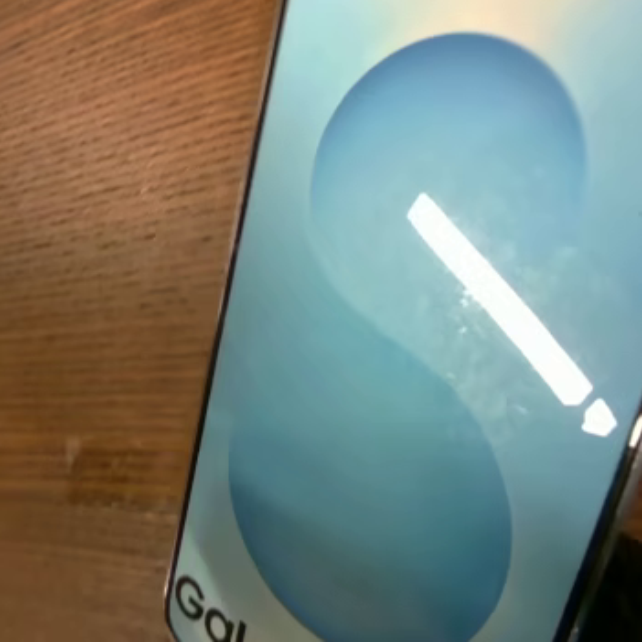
How should I move — left/right, up/down — so the gripper aims at the phone located at column 441, row 313? Use a full sentence. Lining the jaws up with the phone located at column 441, row 313 requires a translation of 30 mm right and 32 mm up.
What is the forward (approach-axis) distance from the jaw tips to the phone located at column 441, row 313? Use a full sentence. Counting only the direction the gripper points, the phone located at column 441, row 313 is ahead of the jaw tips by 13 mm.
